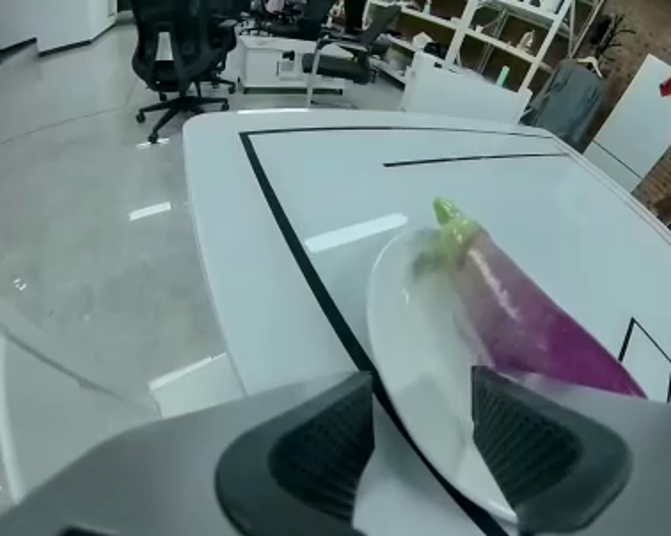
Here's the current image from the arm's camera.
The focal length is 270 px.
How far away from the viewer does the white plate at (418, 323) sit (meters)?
0.129
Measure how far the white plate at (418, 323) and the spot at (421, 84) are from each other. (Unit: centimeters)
41.3
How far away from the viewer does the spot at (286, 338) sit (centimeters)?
12.7
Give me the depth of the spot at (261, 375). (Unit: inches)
4.6
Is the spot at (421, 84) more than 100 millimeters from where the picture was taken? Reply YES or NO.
YES
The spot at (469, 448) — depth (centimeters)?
10.7
